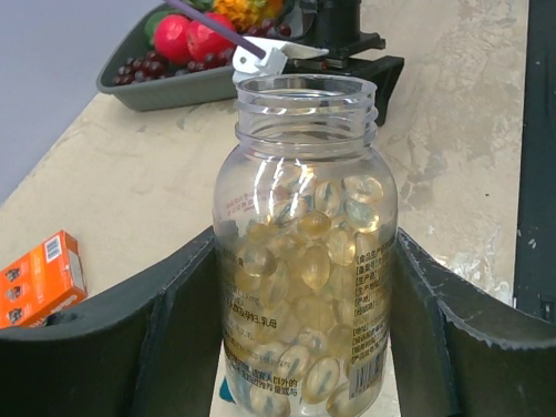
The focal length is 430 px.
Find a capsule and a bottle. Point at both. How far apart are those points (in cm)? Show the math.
Capsule: at (321, 379), depth ~ 11.0 cm
Bottle: at (305, 207), depth ~ 10.3 cm
Gap across the image ~ 4.5 cm
Depth gap = 11.0 - 10.3 = 0.7 cm
Distance = sqrt(gap across the image**2 + depth gap**2) = sqrt(4.5**2 + 0.7**2) = 4.6 cm
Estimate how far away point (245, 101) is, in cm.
10.5
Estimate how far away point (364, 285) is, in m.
0.109
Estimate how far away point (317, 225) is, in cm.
10.3
